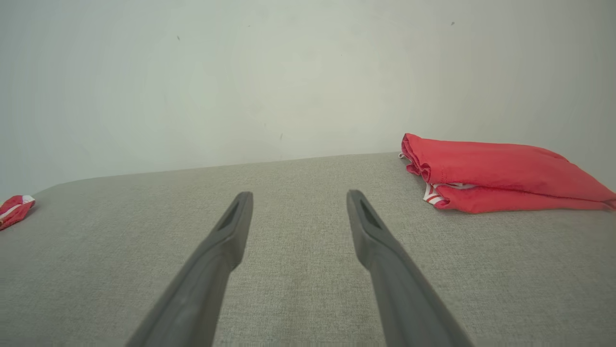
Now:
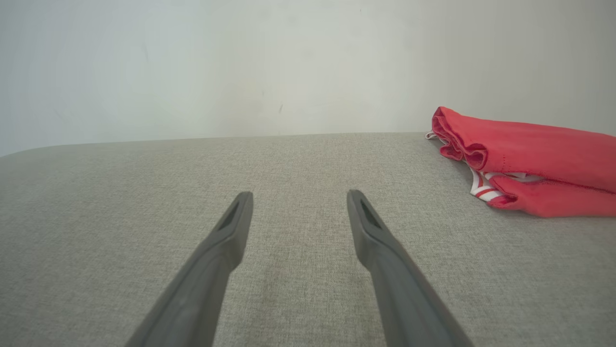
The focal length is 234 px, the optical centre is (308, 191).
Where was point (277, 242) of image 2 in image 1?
[286, 240]
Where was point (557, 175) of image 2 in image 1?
[482, 182]
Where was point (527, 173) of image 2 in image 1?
[463, 183]
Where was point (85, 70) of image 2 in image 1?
[114, 113]
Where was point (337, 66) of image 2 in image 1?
[326, 101]
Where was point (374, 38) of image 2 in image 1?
[355, 77]
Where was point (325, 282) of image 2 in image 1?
[318, 262]
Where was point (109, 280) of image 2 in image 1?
[174, 271]
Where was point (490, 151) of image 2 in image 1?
[432, 169]
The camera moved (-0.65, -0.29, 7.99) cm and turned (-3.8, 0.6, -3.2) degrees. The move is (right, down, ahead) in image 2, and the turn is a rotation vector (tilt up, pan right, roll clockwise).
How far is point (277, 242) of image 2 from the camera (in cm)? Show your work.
In image 1: (286, 240)
Lens distortion: small
Without the rotation = (286, 240) rotated by (3.8, -0.6, 3.2) degrees = (282, 223)
Shift in y = 223 − 242 = -19 px
Pixels from centre = 223 − 191 = 32 px
Depth = (focal length × move down − pixels from centre × move ahead) / shift = (234 × (-0.29) − 32 × 7.99) / (-19) = (-67.86 − 255.68) / (-19) = -323.54 / (-19) = 17.0 cm
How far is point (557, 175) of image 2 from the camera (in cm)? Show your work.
In image 1: (482, 182)
Lens distortion: too large to triangulate
Depth ≈ 17.6 cm
